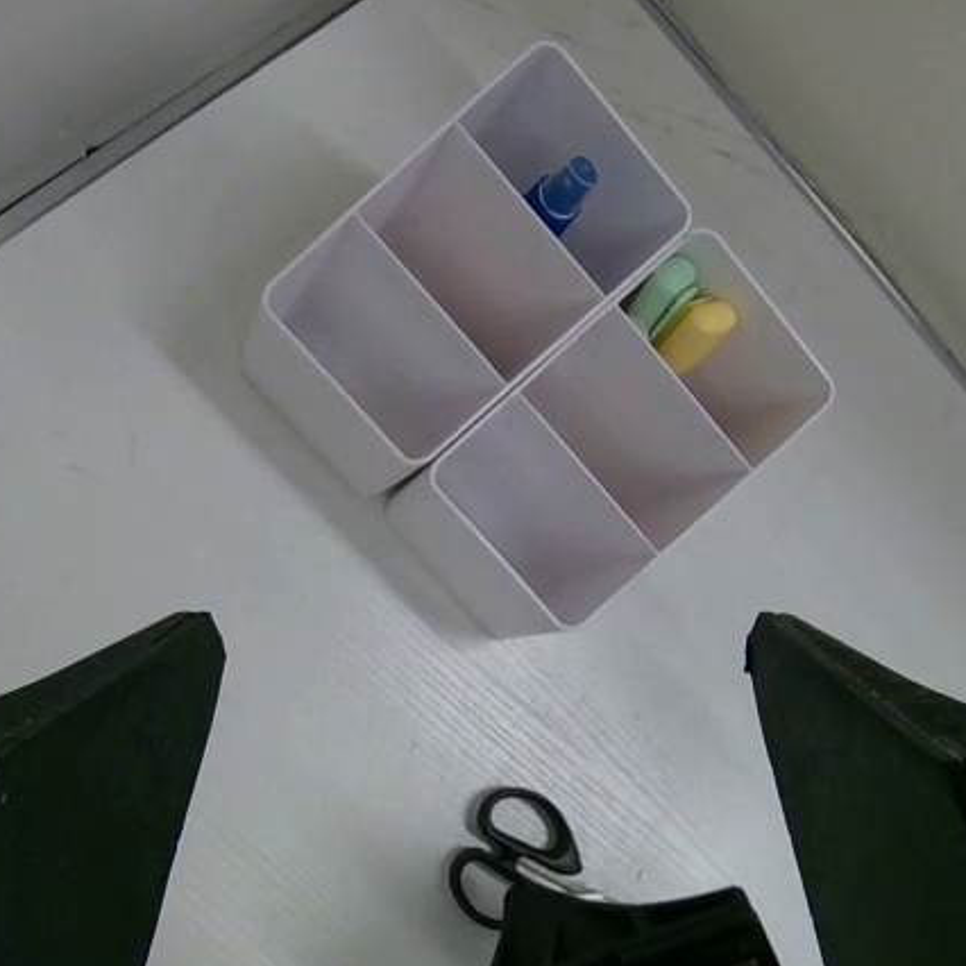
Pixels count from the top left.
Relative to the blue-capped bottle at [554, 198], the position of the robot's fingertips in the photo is lower.
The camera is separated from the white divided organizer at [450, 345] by 0.37 metres.
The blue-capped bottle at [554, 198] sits 0.26 metres from the gripper's fingertips.
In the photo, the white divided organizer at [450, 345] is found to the left of the gripper.
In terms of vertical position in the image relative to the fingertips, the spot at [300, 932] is further down.
